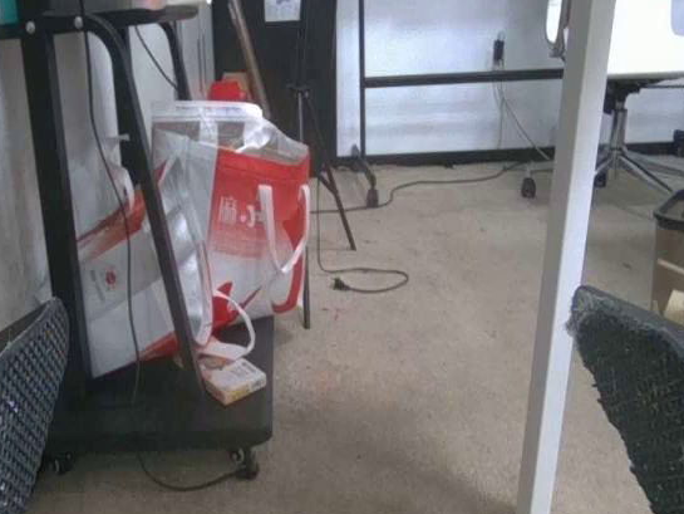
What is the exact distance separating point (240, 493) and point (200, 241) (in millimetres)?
354

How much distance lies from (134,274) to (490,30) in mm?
2219

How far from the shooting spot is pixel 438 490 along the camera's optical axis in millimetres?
1022

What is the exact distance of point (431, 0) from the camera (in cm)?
277.1

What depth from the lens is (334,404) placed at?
1.209 metres

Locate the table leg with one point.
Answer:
(566, 226)

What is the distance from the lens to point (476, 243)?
2.008 metres

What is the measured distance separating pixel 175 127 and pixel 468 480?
2.471 feet

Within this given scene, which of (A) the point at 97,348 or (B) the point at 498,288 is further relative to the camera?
(B) the point at 498,288

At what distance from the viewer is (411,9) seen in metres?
2.776

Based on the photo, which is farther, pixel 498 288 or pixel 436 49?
pixel 436 49

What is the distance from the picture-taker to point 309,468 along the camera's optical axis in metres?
1.040

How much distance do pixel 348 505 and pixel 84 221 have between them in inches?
22.81

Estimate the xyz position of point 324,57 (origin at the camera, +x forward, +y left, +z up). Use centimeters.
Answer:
(270.1, 8.6, 64.6)

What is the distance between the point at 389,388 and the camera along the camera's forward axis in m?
1.267

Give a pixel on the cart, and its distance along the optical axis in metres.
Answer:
[231,421], 0.970 metres

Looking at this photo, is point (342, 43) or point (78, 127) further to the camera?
point (342, 43)

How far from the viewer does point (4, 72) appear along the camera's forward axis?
891mm

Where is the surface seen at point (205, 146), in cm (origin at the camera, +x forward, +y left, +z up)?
(114.2, 26.1, 15.5)
